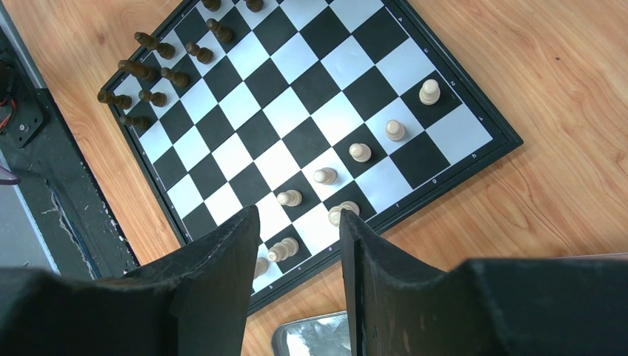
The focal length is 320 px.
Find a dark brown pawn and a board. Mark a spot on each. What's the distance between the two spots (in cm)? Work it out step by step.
Dark brown pawn: pixel (223, 33), depth ≈ 31.4 cm
Board: pixel (319, 72), depth ≈ 29.0 cm
Difference in the image plane ≈ 10.6 cm
Depth difference = 31.4 - 29.0 = 2.4 cm
Straight-line distance = sqrt(difference in the image plane^2 + depth difference^2) = sqrt(10.6^2 + 2.4^2) = 10.9 cm
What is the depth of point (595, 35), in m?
0.24
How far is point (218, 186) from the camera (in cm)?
32.4
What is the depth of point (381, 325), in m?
0.06
